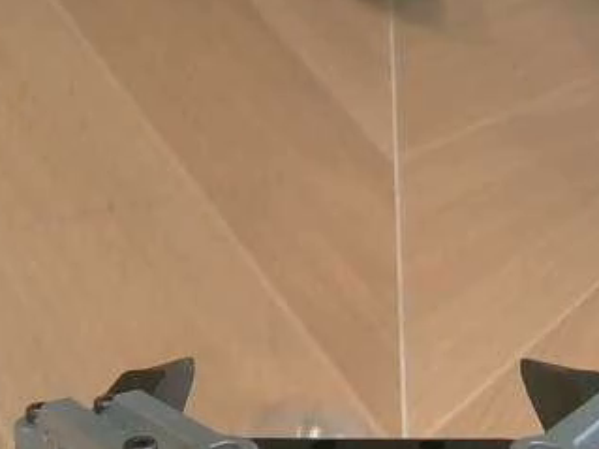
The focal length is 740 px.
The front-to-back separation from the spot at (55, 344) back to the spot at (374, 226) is 12.6 centimetres.
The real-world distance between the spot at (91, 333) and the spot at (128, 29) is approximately 20.6 centimetres.
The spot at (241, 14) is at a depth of 50.4 centimetres.
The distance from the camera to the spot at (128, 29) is 44.8 centimetres.
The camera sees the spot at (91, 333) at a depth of 32.9 centimetres.
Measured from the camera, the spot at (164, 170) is 39.8 centimetres away.
